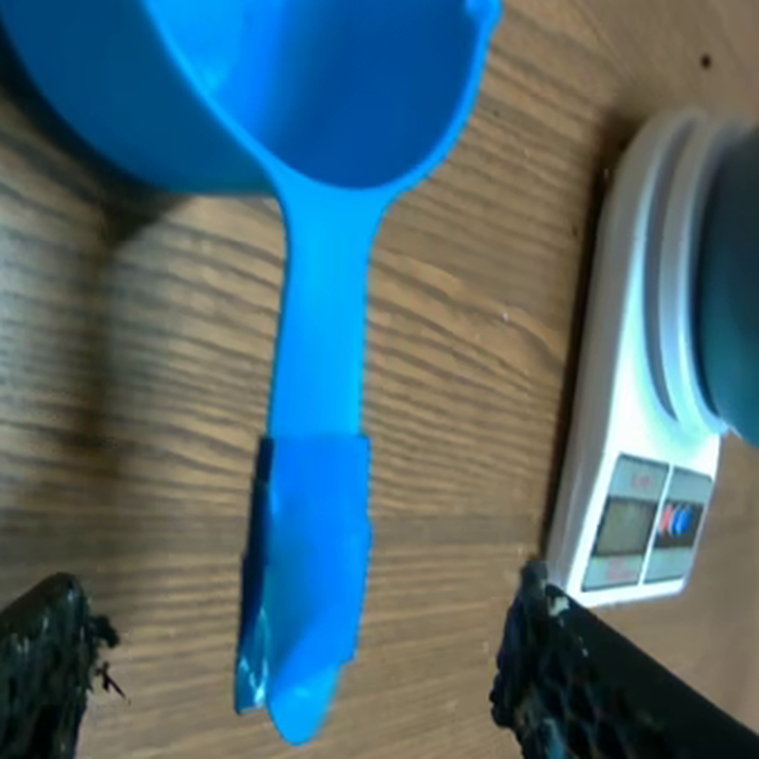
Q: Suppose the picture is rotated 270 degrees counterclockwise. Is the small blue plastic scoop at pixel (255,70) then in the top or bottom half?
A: top
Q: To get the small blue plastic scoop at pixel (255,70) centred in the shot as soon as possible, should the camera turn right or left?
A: left
